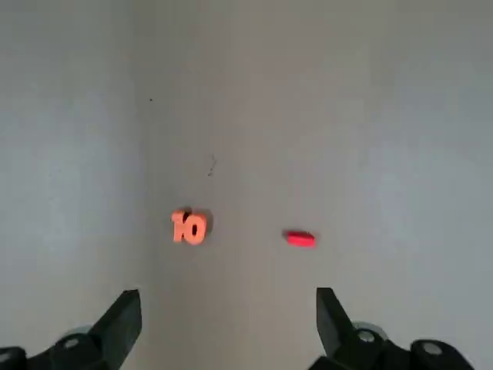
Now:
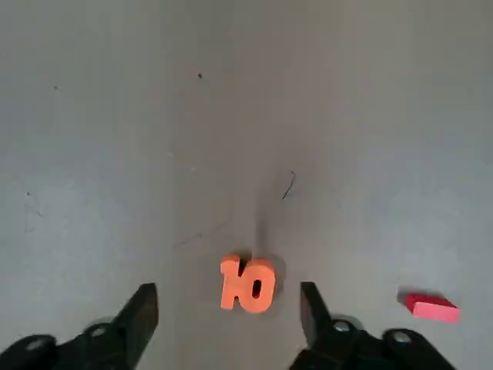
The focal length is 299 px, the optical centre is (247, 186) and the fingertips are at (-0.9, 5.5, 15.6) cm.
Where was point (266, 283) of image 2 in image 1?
[200, 226]
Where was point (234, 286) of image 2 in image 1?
[181, 228]
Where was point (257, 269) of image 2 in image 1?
[194, 218]
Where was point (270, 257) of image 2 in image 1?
[203, 210]
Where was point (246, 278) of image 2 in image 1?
[188, 224]
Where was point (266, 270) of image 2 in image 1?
[199, 219]
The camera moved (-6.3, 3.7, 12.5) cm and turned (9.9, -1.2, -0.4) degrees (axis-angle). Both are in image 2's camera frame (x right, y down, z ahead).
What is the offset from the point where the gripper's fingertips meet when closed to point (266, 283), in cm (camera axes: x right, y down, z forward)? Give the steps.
In image 1: (200, 226)
Lens distortion: small
Without the rotation = (200, 226) rotated by (-9.9, 1.2, 0.4) degrees = (204, 280)
Shift in x = 204 - 266 = -62 px
Pixels from centre = 204 - 247 = -43 px
Depth = (focal length × move right - pixels from centre × move ahead) / shift = (299 × (-6.3) - (-43) × 12.5) / (-62) = (-1883.7 - (-537.5)) / (-62) = -1346.2 / (-62) = 21.7 cm
Right of the camera = (x - centre x) × depth / focal length = (266 - 247) × 21.7 / 299 = 1.4 cm
Down from the camera = (y - centre y) × depth / focal length = (283 - 186) × 21.7 / 299 = 7.0 cm
From the fingertips = (right, down, depth) - fingertips = (1.4, 7.0, 21.7) - (-0.9, 5.5, 15.6) = (2.3, 1.5, 6.1) cm
Between the fingers? no
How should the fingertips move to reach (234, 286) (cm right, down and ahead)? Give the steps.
In image 1: (181, 228)
Lens distortion: small
Without the rotation = (181, 228) rotated by (-9.9, 1.2, 0.4) degrees = (185, 282)
Shift in x = 185 - 234 = -49 px
Pixels from centre = 185 - 247 = -62 px
Depth = (focal length × move right - pixels from centre × move ahead) / shift = (299 × (-6.3) - (-62) × 12.5) / (-49) = (-1883.7 - (-775)) / (-49) = -1108.7 / (-49) = 22.6 cm
Right of the camera = (x - centre x) × depth / focal length = (234 - 247) × 22.6 / 299 = -1.0 cm
Down from the camera = (y - centre y) × depth / focal length = (286 - 186) × 22.6 / 299 = 7.6 cm
From the fingertips = (right, down, depth) - fingertips = (-1.0, 7.6, 22.6) - (-0.9, 5.5, 15.6) = (-0.1, 2.1, 7.0) cm
Between the fingers? no
